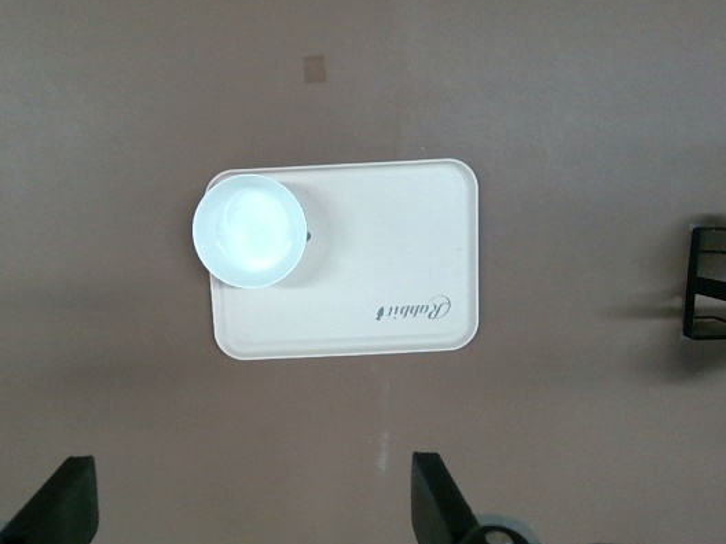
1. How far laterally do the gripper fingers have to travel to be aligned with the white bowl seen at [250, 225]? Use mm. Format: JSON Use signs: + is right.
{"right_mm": -34}
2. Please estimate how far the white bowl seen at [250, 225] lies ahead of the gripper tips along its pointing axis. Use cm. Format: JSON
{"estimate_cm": 43.4}
